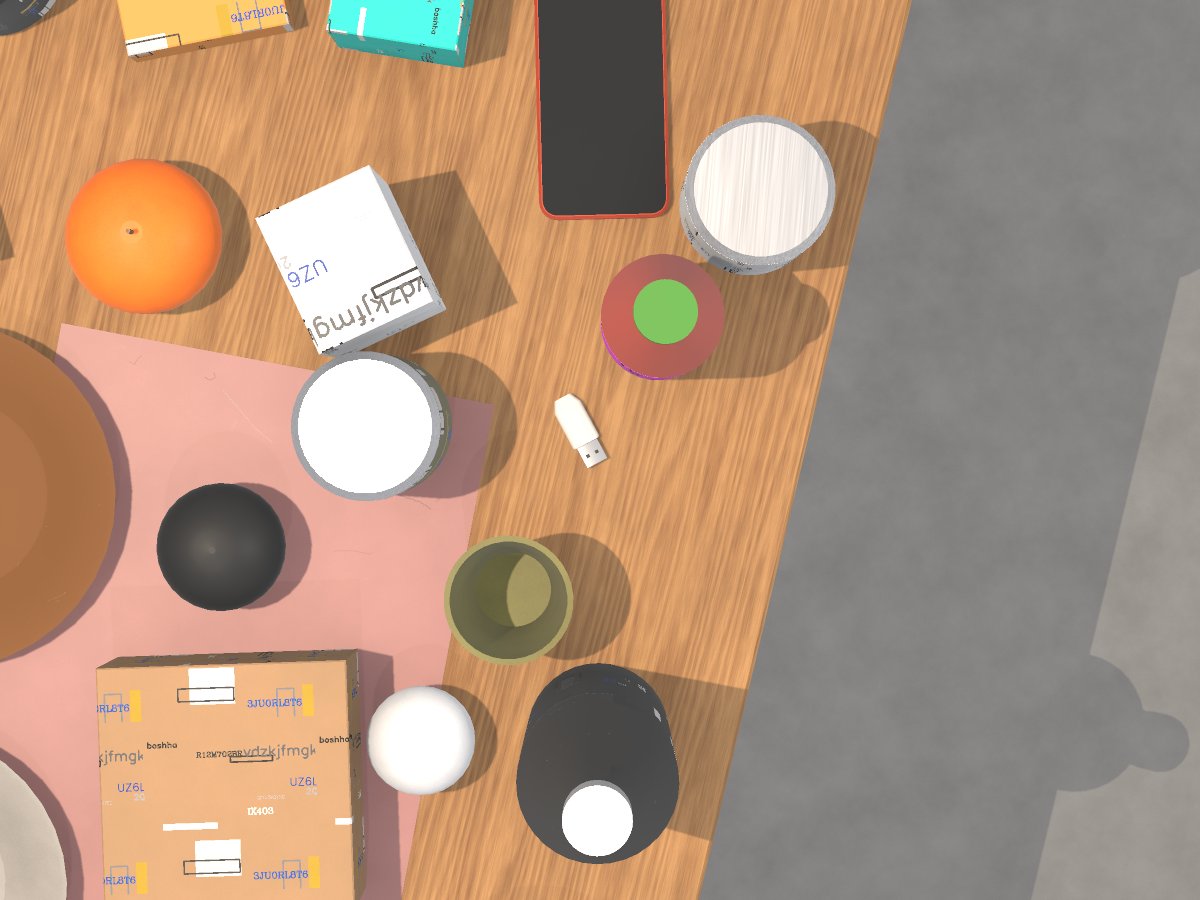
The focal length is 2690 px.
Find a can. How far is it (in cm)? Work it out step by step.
Position in the image: (756, 194)
Edges: (729, 271), (786, 120)
Span in the image = √((786 - 729)² + (271 - 120)²) = 161 px
Physical span ≈ 8.5 cm
Distance from the camera = focal length · physical span / span in the image = 2690 · 8.5 / 161 = 142.0 cm
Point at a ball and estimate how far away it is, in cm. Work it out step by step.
Position in the image: (221, 547)
Edges: (176, 591), (266, 501)
Span in the image = √((266 - 176)² + (591 - 501)²) = 127 px
Physical span ≈ 6.5 cm
Distance from the camera = focal length · physical span / span in the image = 2690 · 6.5 / 127 = 137.7 cm
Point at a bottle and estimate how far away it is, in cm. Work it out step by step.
Position in the image: (661, 317)
Edges: (663, 254), (663, 379)
Span in the image = 379 - 254 = 125 px
Physical span ≈ 6.0 cm
Distance from the camera = focal length · physical span / span in the image = 2690 · 6.0 / 125 = 129.1 cm
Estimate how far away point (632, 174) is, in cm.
142.4
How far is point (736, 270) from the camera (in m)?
1.397
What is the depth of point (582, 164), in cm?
142.4
